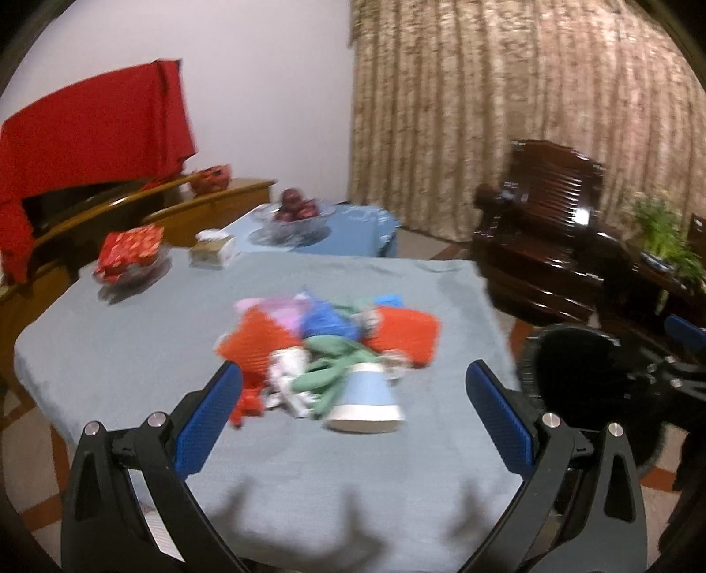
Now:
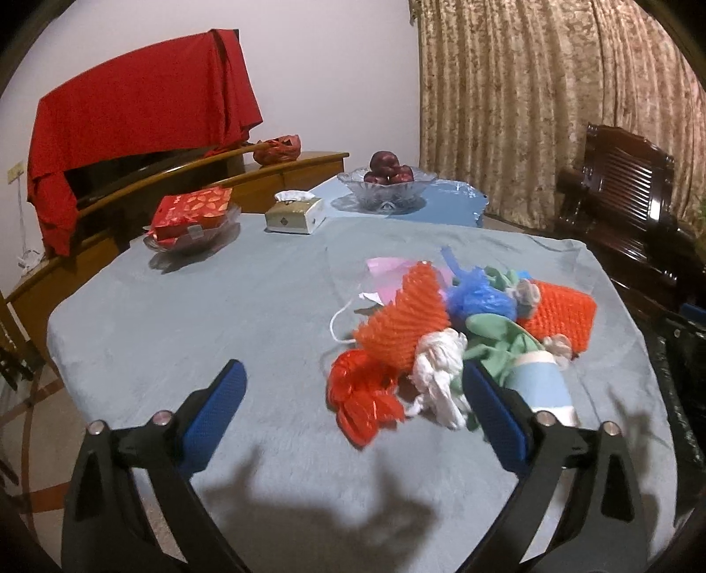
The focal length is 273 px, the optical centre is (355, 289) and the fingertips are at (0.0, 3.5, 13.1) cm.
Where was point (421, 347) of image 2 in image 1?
[269, 360]
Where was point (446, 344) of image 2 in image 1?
[286, 358]
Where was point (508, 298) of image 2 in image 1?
[352, 321]
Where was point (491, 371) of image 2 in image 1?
[321, 377]
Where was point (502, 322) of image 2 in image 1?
[337, 341]
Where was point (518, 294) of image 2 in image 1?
[363, 318]
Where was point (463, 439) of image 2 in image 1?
[306, 424]
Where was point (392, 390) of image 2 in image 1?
[260, 389]
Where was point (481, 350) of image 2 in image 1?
[322, 362]
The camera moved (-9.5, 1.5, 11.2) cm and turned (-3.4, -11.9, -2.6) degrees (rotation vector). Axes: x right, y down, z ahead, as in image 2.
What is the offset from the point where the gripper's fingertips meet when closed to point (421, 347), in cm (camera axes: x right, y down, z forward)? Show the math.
Same point in image 1: (269, 360)
Lens distortion: too large to triangulate
Estimated depth ≈ 21.9 cm
Right of the camera ≈ 5.5 cm
Down from the camera ≈ 4.8 cm
Offset = (right, down, depth) − fingertips = (5.5, 4.8, 21.9) − (0.0, 3.5, 13.1) = (5.5, 1.3, 8.8) cm
Would the fingertips close on that exact spot? no
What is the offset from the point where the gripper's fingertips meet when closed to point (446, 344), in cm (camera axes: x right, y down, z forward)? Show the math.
Same point in image 1: (286, 358)
Lens distortion: too large to triangulate
Estimated depth ≈ 21.3 cm
Right of the camera ≈ 7.5 cm
Down from the camera ≈ 4.5 cm
Offset = (right, down, depth) − fingertips = (7.5, 4.5, 21.3) − (0.0, 3.5, 13.1) = (7.5, 1.0, 8.2) cm
Would the fingertips close on that exact spot? no
